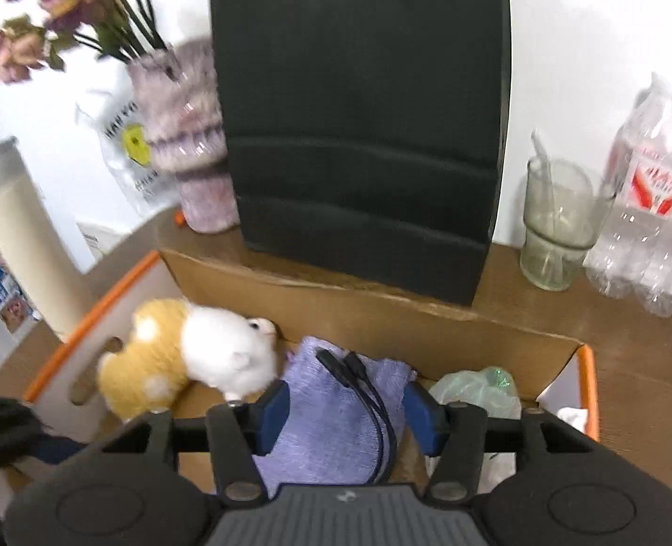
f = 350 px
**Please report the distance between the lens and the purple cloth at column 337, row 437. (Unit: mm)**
About 198 millimetres from the camera.

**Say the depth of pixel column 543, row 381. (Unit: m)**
0.185 metres or so.

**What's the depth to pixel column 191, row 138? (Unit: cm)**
Estimated at 33.5 centimetres.

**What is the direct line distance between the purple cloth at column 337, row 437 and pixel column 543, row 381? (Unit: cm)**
Somewhere around 13.5 centimetres.

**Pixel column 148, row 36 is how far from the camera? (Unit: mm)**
About 256 millimetres from the camera.

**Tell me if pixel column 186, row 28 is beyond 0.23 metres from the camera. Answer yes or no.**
Yes.

